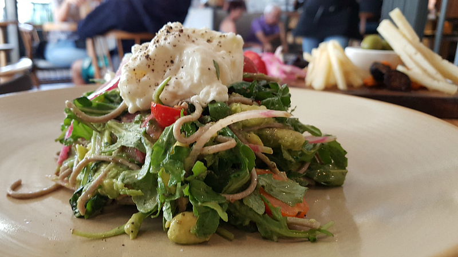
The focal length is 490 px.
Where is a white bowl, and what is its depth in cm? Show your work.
Location: (371, 57)
Edge pixels: (345, 53), (402, 61)
Size in the image = √((402 - 345)² + (61 - 53)²) = 58 px
Actual size ≈ 6.3 cm
Distance = focal length × actual size / size in the image = 490 × 6.3 / 58 = 53.2 cm
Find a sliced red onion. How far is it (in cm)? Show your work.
Location: (227, 123)
Edge pixels: (189, 154), (287, 112)
Size in the image = √((287 - 189)² + (154 - 112)²) = 107 px
Actual size ≈ 5.4 cm
Distance = focal length × actual size / size in the image = 490 × 5.4 / 107 = 24.7 cm
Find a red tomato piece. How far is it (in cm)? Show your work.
Location: (277, 203)
Edge pixels: (256, 172), (303, 217)
Size in the image = √((303 - 256)² + (217 - 172)²) = 65 px
Actual size ≈ 3.3 cm
Distance = focal length × actual size / size in the image = 490 × 3.3 / 65 = 24.9 cm
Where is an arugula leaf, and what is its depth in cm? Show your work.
Location: (270, 223)
Edge pixels: (228, 208), (316, 237)
Size in the image = √((316 - 228)² + (237 - 208)²) = 93 px
Actual size ≈ 4.5 cm
Distance = focal length × actual size / size in the image = 490 × 4.5 / 93 = 23.7 cm
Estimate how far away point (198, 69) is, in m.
0.271
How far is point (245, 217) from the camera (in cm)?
24.2
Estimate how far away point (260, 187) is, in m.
0.253
